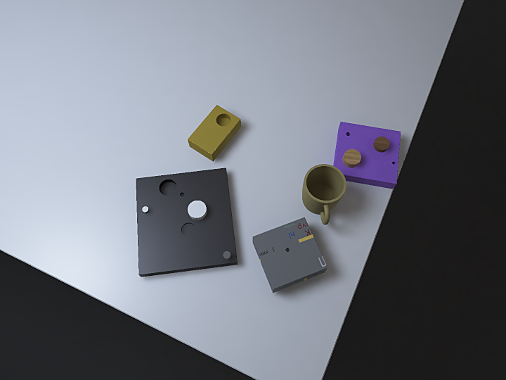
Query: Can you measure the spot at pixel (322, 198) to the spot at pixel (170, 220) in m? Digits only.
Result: 0.305
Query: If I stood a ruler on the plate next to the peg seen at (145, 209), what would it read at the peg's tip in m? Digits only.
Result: 0.008
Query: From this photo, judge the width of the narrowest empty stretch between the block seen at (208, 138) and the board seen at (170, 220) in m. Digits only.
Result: 0.026
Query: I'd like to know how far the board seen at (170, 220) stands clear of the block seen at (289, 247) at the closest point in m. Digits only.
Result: 0.034
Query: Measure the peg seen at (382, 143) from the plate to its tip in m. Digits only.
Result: 0.011
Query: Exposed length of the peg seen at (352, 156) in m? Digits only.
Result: 0.015
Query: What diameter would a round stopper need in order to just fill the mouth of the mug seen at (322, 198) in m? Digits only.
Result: 0.070
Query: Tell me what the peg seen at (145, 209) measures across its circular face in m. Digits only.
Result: 0.012
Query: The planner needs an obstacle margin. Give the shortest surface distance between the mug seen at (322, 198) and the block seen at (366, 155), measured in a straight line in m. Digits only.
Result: 0.014
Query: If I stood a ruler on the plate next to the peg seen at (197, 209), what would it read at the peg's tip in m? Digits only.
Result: 0.013
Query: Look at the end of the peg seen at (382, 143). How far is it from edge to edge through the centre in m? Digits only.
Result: 0.031
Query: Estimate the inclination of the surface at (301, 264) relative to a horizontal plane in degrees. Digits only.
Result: 0
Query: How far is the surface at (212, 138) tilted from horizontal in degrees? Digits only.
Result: 0
